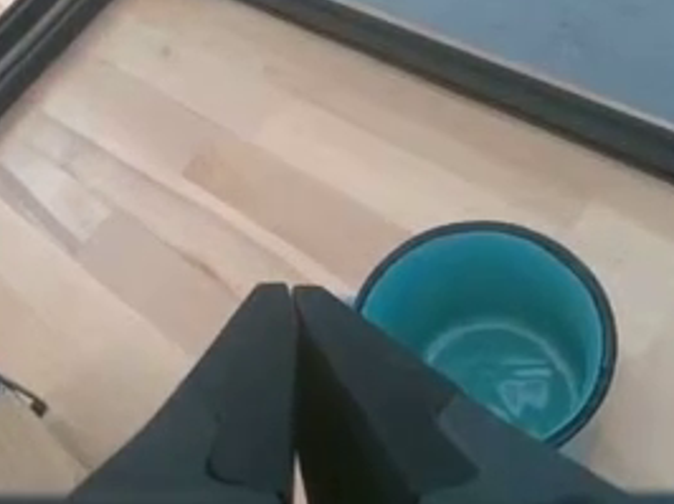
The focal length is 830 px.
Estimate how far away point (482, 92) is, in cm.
52.6
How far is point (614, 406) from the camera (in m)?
0.410
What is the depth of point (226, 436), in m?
0.066
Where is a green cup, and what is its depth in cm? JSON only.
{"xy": [482, 295], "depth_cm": 42.0}
